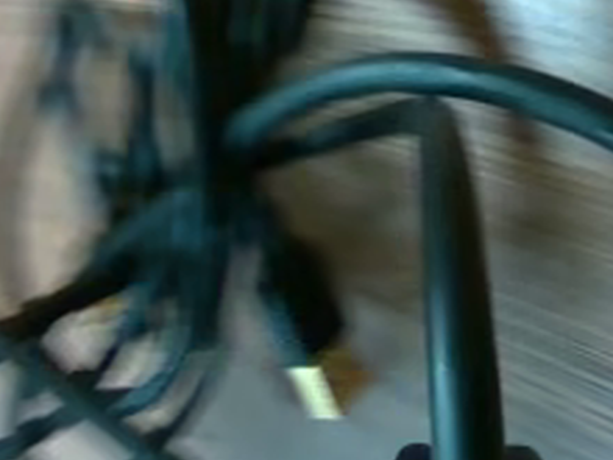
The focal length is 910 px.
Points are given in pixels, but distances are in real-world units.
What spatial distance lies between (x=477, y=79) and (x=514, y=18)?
31mm

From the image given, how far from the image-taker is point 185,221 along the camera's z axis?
221 millimetres

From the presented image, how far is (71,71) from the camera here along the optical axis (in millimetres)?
320

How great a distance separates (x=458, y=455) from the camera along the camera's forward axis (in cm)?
8.0

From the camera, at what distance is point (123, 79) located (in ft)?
0.963

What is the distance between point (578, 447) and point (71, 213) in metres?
0.219

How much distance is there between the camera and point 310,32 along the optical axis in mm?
225

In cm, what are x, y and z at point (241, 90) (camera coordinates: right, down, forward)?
(-1.5, -3.3, 21.6)

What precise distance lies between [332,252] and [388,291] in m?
0.020

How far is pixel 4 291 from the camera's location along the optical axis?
0.392m

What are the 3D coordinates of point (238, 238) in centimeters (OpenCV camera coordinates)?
(-1.5, 0.2, 22.1)

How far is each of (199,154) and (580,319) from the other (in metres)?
0.095

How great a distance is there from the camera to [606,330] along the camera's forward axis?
6.41 inches

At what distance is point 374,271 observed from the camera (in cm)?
21.3

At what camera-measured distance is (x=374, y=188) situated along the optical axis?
0.209m

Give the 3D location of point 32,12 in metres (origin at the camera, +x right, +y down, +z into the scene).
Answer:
(-0.100, -0.082, 0.354)
